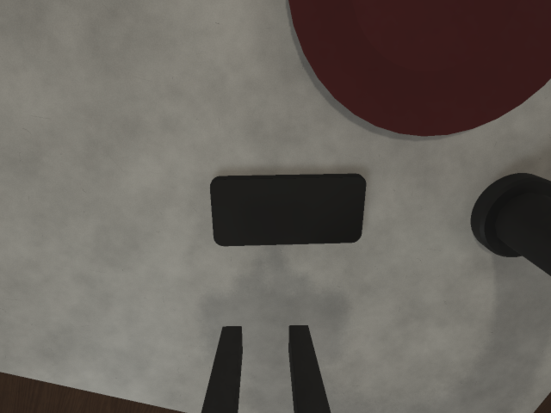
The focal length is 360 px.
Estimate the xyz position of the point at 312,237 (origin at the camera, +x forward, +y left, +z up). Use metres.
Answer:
(0.376, -0.038, -0.032)

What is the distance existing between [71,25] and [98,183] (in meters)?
0.140

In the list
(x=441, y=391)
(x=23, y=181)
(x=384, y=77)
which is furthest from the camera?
(x=441, y=391)

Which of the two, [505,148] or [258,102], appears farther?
[505,148]

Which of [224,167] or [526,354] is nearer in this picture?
[224,167]

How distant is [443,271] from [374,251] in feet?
0.289

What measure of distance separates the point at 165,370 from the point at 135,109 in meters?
0.311

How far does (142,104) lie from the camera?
1.079 ft

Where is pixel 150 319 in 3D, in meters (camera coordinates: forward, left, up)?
(0.413, 0.144, -0.130)

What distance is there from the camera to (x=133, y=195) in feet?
1.179

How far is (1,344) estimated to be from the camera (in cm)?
41.5

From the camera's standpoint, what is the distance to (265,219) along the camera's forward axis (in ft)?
1.204

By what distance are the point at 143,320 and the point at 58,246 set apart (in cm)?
12.3

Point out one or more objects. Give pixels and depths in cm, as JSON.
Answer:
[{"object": "phone", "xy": [287, 209], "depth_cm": 36.4}]

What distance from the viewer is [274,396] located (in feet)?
1.523

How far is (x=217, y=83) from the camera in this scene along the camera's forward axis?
326mm

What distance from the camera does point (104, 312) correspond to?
40.6 centimetres

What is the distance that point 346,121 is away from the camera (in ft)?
1.128
